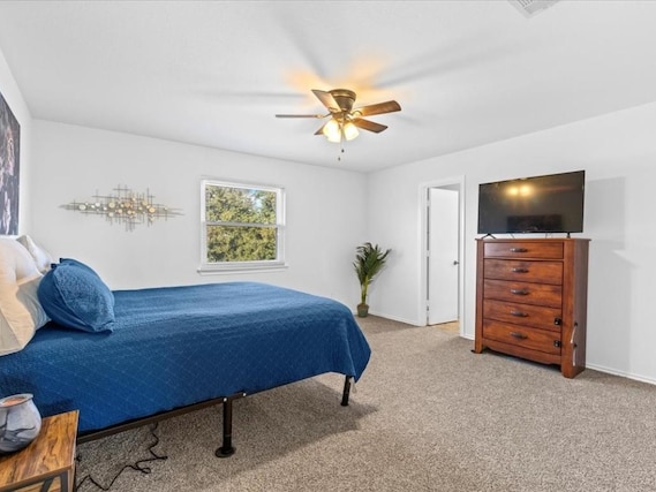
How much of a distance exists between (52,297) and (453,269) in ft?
16.8

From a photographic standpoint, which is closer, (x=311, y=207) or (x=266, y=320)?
(x=266, y=320)

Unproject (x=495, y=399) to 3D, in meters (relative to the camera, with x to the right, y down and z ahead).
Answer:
(1.28, 1.17, 2.72)

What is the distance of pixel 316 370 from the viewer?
7.57 feet

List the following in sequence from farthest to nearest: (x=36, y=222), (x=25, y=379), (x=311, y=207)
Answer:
(x=311, y=207)
(x=36, y=222)
(x=25, y=379)

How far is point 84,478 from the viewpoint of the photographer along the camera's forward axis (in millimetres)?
1735

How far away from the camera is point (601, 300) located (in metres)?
3.40

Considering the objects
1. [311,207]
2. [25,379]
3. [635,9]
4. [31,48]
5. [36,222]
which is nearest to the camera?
[25,379]

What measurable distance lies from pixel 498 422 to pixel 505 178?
110 inches

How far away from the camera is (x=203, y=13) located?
1836 mm

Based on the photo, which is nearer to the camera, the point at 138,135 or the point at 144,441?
the point at 144,441

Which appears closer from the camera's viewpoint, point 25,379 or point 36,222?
point 25,379

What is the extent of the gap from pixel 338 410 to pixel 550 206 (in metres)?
2.79

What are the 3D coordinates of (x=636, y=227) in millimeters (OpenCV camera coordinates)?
(2747, -164, 3191)

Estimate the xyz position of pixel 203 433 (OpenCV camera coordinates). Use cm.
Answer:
(-77, 116, 217)

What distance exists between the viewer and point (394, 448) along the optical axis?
2.04 meters

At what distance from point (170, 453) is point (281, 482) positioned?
0.70 m

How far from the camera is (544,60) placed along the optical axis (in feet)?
7.63

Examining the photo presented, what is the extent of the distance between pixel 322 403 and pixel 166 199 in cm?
293

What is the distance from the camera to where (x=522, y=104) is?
3061 millimetres

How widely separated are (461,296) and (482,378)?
60.9 inches

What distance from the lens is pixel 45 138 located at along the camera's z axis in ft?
11.3

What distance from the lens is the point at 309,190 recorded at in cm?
535
